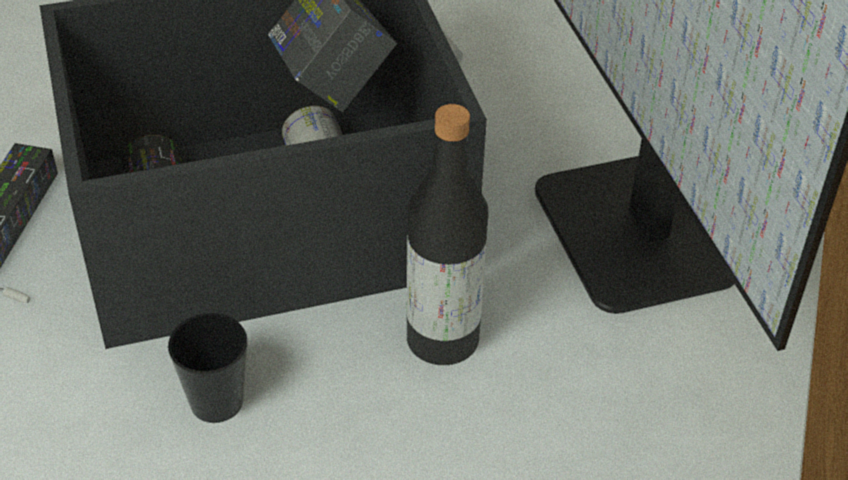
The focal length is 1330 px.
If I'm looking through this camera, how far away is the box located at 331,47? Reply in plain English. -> Maybe 1.3 m.
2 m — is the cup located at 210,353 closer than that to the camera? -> Yes
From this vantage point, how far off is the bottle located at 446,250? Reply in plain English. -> Looks like 1.2 m.
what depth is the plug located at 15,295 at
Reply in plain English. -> That's 1.4 m.
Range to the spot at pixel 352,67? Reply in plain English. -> About 1.4 m from the camera.
